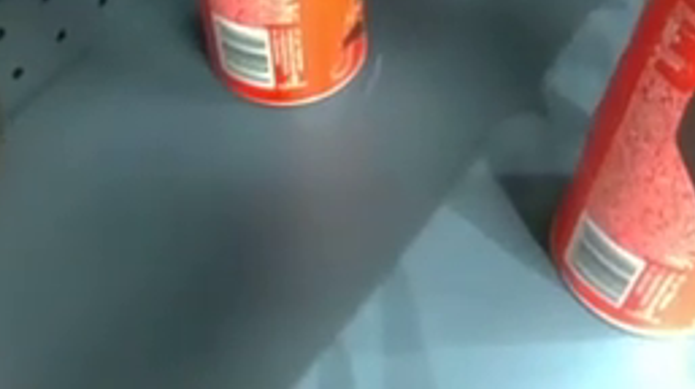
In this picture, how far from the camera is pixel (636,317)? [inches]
~11.9 in

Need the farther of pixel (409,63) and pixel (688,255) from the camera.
pixel (409,63)

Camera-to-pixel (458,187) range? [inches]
~13.1 in

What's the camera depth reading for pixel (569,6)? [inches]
~15.0 in

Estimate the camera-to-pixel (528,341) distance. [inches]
~11.9 in

